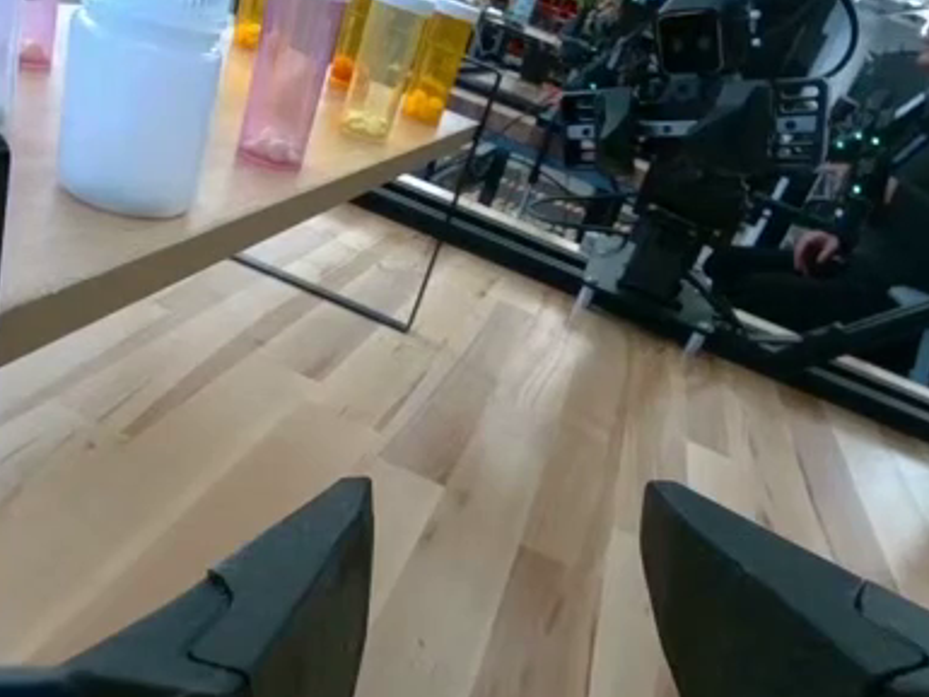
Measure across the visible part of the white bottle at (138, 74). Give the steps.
Physical span ≈ 3.1 cm
Edge pixels: (67, 63), (214, 87)
Span in the image = √((214 − 67)² + (87 − 63)²) = 149 px
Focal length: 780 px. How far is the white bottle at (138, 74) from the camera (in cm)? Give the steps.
Distance from the camera = focal length × physical span / span in the image = 780 × 3.1 / 149 = 16.2 cm
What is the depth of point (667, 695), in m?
0.319
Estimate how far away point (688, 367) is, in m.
0.661
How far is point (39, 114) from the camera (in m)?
0.226
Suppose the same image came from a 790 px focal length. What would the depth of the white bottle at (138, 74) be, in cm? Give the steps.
Distance from the camera = focal length × physical span / span in the image = 790 × 3.1 / 149 = 16.4 cm
